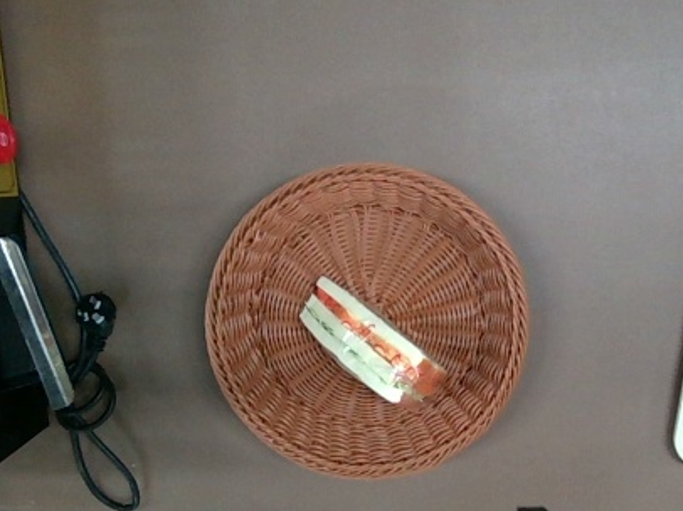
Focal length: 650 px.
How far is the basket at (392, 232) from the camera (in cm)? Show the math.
Real span ~ 29.3 cm
Edges: (206, 321), (527, 321)
Span in the image = 527 - 206 = 321 px
Distance from the camera = focal length * real span / span in the image = 650 * 29.3 / 321 = 59.3 cm
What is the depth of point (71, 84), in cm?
59.8
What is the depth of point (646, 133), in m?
0.617
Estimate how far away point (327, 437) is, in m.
0.635
